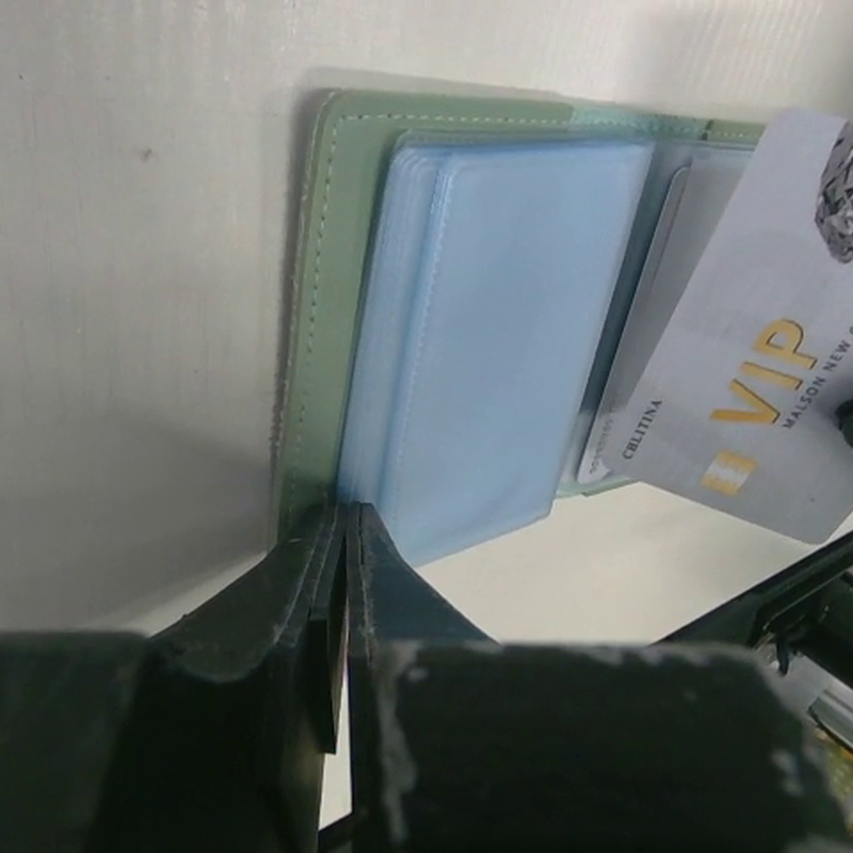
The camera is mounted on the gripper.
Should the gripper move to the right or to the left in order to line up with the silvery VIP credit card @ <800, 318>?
right

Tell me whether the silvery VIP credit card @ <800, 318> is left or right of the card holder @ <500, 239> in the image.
right

